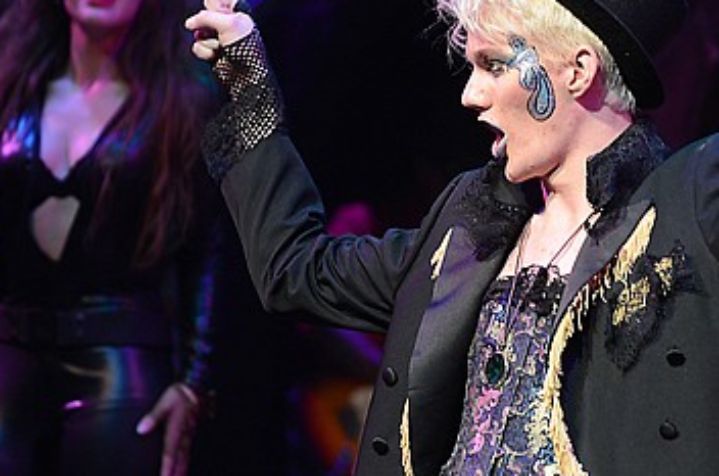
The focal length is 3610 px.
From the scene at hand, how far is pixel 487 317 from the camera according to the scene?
5.93 meters

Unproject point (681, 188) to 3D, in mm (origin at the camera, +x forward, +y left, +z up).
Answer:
(5711, -510, 78)

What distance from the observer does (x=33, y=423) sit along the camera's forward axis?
869 cm

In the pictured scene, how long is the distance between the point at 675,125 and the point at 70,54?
1.75 m

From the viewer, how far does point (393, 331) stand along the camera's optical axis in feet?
20.0

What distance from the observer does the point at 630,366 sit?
5.56m

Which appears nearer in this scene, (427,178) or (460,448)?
(460,448)

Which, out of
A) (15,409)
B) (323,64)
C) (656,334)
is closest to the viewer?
(656,334)

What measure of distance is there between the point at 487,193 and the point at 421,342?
43 centimetres

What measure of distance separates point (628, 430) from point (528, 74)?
2.20 ft

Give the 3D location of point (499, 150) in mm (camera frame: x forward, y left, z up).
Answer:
(6133, -238, 149)

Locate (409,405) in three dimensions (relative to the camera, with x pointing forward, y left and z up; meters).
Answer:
(5.86, -0.08, -0.27)

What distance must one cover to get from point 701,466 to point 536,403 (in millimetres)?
375

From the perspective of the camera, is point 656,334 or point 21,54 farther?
point 21,54

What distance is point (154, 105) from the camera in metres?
9.17

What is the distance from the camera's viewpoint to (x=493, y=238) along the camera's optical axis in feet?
19.9

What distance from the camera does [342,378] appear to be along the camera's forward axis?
1206 cm

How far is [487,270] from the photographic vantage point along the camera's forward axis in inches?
235

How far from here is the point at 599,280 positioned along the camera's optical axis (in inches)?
224

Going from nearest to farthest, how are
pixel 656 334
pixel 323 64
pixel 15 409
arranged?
pixel 656 334 < pixel 15 409 < pixel 323 64

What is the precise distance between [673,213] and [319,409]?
6.40 m

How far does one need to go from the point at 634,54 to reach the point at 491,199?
473 mm

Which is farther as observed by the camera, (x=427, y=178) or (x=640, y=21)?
(x=427, y=178)
